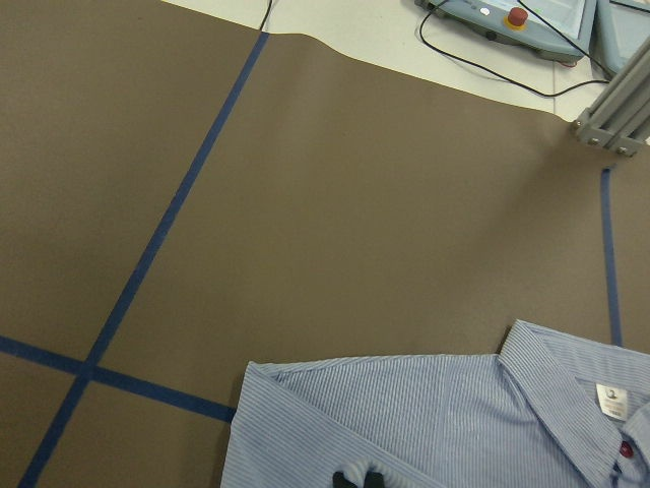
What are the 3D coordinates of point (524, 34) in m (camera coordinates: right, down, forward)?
(0.312, -0.333, 0.738)

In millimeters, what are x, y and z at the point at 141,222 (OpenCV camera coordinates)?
(-153, -20, 393)

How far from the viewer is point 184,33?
515mm

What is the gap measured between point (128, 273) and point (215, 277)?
0.067 m

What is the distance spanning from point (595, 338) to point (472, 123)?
248mm

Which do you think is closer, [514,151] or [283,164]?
[283,164]

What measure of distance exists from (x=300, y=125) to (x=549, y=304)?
11.29 inches

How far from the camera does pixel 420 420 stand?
34.2 centimetres

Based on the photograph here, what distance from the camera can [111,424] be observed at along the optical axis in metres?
0.315

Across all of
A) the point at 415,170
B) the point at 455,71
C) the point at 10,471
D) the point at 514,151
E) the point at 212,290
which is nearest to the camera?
the point at 10,471

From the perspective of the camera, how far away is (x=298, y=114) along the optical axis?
480 mm

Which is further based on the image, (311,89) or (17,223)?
(311,89)

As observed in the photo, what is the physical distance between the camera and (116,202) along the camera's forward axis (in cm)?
39.8

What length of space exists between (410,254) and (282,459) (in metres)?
0.198

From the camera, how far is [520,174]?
485 mm

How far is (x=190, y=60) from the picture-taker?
1.626ft

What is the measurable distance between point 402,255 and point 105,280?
0.244 meters

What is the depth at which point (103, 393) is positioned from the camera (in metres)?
0.323

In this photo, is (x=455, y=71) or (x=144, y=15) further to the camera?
(x=455, y=71)

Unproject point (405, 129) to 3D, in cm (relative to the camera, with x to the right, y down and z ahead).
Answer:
(8.4, -12.2, 49.2)

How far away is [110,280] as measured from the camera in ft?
1.195

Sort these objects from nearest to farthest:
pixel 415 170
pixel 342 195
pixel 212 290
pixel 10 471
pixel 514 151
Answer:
pixel 10 471 < pixel 212 290 < pixel 342 195 < pixel 415 170 < pixel 514 151

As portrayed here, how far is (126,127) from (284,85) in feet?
0.538
